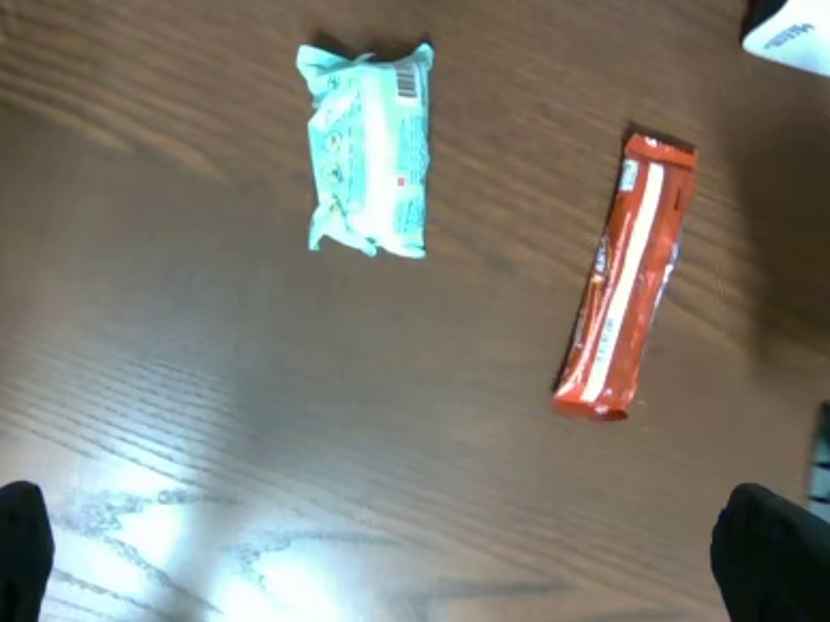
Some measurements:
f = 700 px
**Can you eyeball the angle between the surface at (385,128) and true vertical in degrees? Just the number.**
81

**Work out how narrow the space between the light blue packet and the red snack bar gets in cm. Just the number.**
10.8

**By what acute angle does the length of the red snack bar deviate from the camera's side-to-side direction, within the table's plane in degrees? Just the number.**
74

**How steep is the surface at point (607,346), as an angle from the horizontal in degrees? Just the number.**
1

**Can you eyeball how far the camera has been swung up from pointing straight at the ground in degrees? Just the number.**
10

